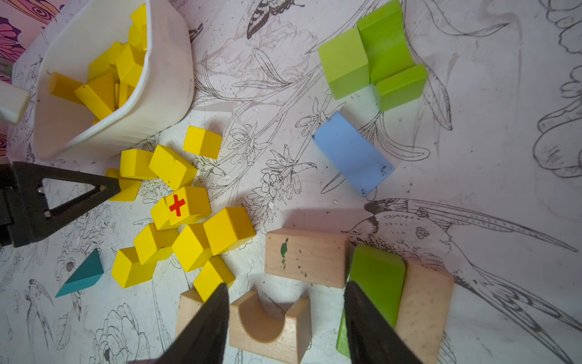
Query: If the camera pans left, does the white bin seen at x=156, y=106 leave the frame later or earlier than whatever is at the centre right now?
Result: later
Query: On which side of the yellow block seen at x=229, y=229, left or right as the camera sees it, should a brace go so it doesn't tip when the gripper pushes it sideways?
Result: left
